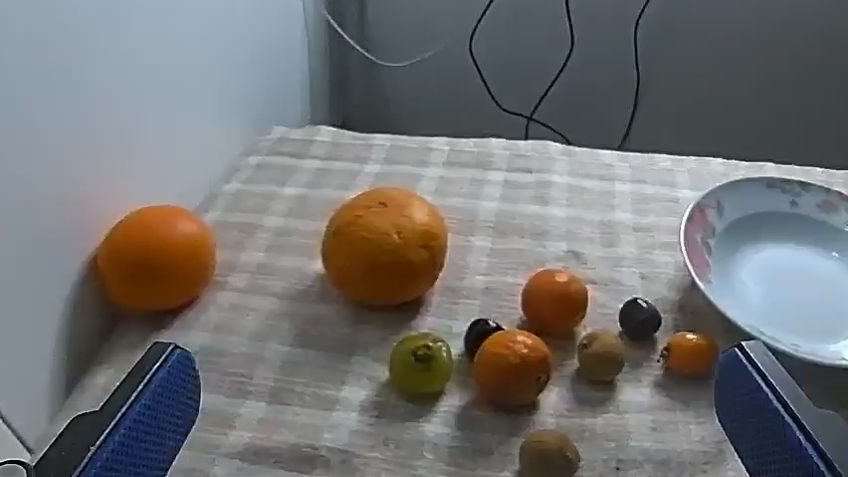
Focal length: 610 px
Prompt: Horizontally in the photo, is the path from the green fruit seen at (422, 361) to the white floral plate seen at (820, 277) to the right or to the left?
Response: right

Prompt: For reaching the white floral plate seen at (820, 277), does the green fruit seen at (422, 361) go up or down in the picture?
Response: up

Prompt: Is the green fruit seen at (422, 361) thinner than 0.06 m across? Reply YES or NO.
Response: YES

